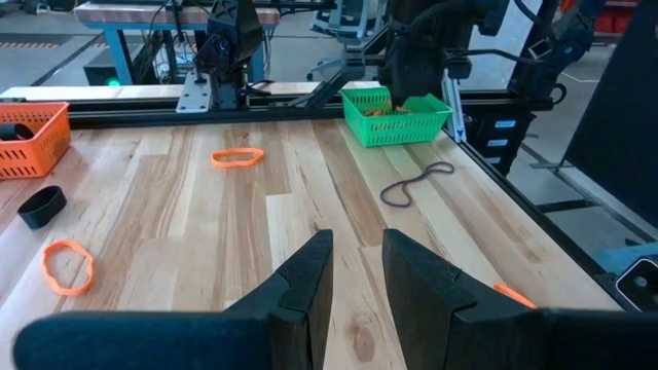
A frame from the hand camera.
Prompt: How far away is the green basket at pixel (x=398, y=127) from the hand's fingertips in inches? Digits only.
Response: 16.6

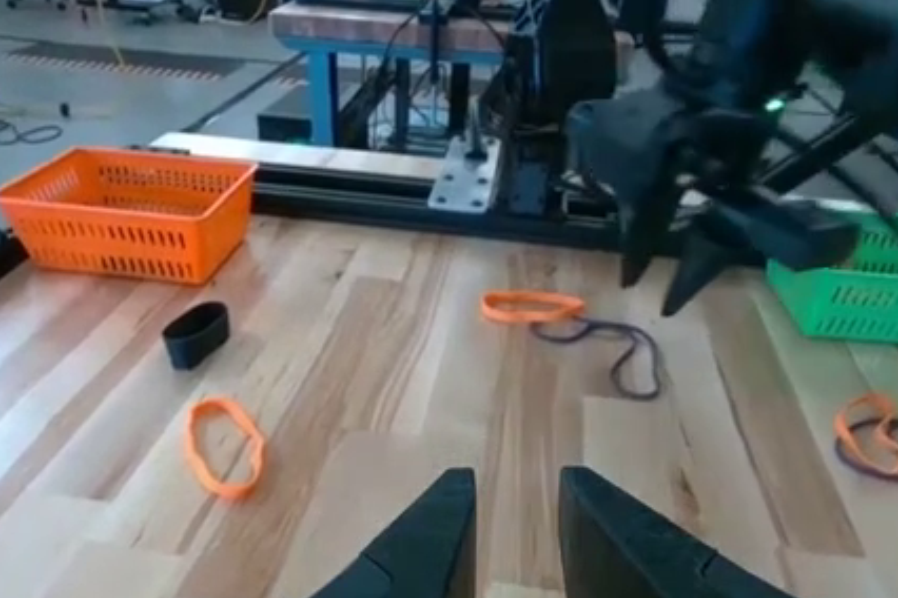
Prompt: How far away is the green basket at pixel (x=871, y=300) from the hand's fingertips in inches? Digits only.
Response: 17.1

